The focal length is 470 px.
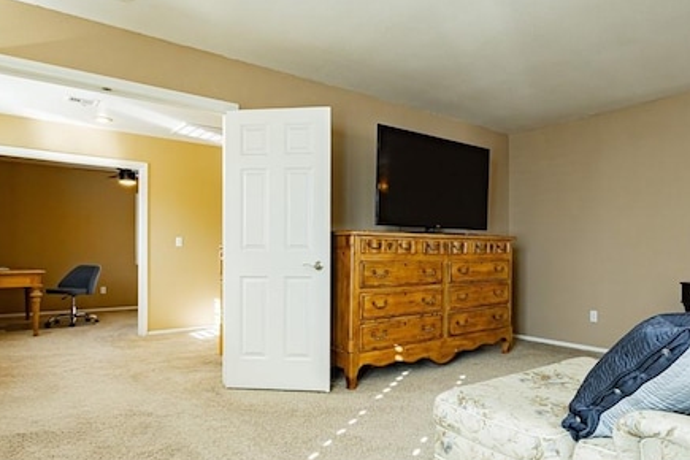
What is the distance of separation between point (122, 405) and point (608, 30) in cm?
389

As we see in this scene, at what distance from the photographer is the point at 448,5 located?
275 centimetres

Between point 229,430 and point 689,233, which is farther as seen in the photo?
point 689,233

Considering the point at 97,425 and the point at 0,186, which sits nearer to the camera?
the point at 97,425

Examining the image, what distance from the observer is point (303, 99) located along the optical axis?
404 centimetres

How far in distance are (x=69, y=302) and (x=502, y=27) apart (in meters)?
7.80

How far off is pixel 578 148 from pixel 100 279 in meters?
7.54

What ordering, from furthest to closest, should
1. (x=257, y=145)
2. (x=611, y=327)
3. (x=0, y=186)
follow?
(x=0, y=186), (x=611, y=327), (x=257, y=145)

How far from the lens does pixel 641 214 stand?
13.4 feet

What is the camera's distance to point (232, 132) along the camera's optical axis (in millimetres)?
3572

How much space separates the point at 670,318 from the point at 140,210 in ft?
18.8

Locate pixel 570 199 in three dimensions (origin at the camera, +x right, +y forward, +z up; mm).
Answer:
(2362, 4710, 323)

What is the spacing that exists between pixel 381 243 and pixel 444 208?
101 centimetres

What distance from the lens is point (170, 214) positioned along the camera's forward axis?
241 inches

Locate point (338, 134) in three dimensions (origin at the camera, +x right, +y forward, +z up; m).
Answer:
(-0.03, 4.22, 0.82)

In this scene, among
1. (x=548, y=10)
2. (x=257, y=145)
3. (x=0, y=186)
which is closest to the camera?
(x=548, y=10)

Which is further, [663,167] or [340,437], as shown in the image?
[663,167]

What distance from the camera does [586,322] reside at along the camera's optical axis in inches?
176

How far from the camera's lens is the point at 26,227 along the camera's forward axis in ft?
26.0

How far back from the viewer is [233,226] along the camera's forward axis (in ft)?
11.5

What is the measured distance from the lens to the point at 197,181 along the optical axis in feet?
20.8

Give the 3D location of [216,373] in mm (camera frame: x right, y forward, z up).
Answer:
(-1008, 3895, -1162)

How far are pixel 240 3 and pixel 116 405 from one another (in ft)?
8.43
